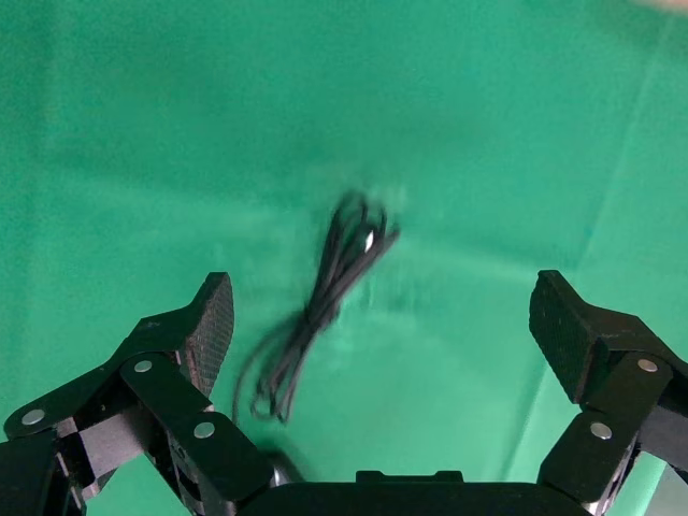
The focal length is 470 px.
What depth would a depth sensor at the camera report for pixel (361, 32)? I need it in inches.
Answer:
9.7 inches
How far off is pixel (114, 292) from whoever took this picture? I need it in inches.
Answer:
9.7 inches
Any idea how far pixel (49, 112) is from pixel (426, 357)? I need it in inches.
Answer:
9.6 inches
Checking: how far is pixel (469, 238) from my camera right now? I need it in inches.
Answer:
11.3 inches
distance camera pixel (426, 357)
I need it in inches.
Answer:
11.7 inches
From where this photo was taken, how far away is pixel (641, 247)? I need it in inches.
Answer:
12.5 inches
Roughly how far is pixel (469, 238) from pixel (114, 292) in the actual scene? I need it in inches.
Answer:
8.0 inches
